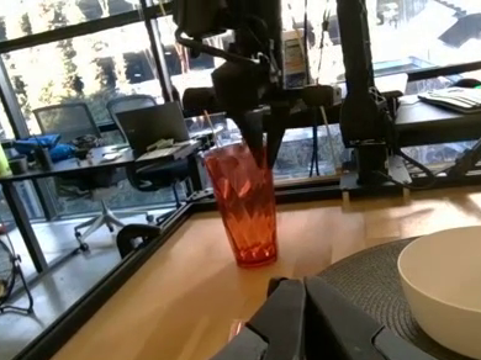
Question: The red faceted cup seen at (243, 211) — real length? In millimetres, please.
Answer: 164 millimetres.

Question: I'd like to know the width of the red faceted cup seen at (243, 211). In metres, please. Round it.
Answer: 0.07 metres.

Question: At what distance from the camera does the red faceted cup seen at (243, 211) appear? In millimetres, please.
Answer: 512 millimetres.

